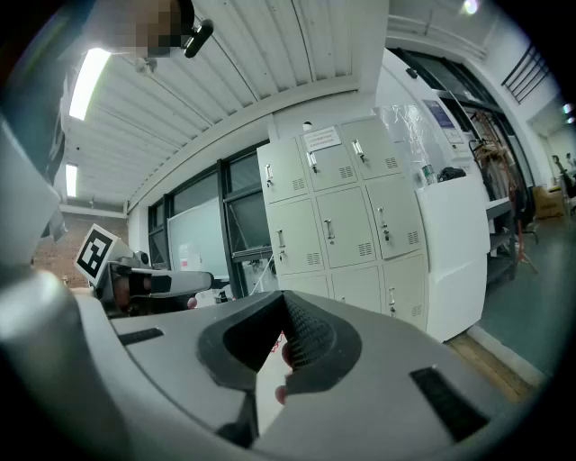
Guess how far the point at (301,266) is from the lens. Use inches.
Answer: 30.5in
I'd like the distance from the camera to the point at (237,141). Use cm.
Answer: 171.0cm
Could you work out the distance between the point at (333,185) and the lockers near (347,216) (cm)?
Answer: 19.6cm
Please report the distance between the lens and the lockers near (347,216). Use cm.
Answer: 71.4cm
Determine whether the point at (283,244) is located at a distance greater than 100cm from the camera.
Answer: no
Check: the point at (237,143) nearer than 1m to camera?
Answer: no
